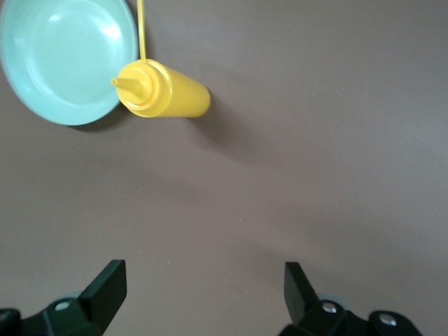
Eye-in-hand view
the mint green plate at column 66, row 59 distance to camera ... 14.7 inches
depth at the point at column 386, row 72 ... 12.2 inches
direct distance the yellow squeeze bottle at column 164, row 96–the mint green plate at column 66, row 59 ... 9.8 inches
